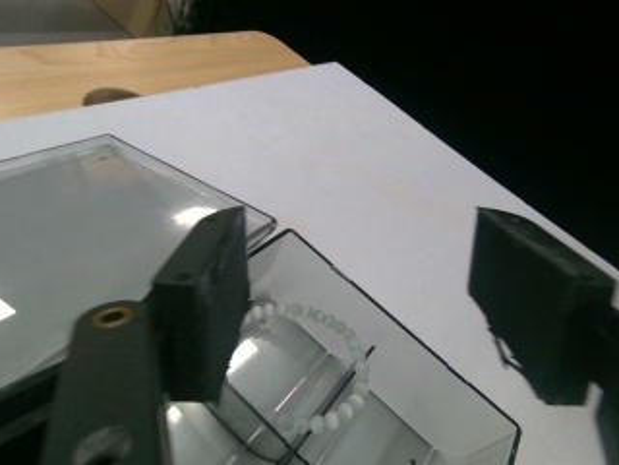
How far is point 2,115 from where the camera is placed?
25.9 centimetres

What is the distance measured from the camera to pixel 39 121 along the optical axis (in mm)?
237

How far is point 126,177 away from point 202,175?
4.4 cm

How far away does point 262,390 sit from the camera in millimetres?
180

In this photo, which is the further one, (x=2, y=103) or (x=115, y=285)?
(x=2, y=103)

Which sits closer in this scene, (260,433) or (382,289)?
(260,433)

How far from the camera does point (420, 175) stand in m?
0.360

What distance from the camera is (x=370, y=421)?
7.42 inches

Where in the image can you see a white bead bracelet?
(351, 340)

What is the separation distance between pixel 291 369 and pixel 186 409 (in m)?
0.049

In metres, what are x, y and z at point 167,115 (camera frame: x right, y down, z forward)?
(-0.096, -0.079, 0.284)

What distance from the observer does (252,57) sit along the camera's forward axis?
0.441 metres

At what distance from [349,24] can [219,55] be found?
652mm

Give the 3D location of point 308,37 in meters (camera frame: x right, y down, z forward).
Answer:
(-0.002, -0.495, 1.067)

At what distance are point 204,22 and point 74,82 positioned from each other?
1.202m

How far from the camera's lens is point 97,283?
0.185 metres

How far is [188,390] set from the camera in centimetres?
7.7

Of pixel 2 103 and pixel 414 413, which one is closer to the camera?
pixel 414 413
